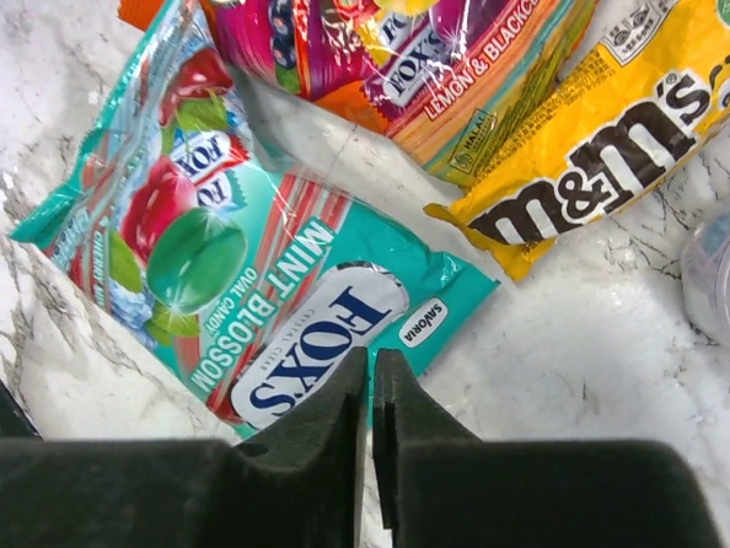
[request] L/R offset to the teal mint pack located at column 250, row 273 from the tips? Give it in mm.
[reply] 44 to the left
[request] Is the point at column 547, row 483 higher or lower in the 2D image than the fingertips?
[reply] lower
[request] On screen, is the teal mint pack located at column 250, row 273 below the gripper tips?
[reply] no
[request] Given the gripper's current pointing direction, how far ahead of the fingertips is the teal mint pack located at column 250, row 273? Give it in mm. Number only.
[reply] 36
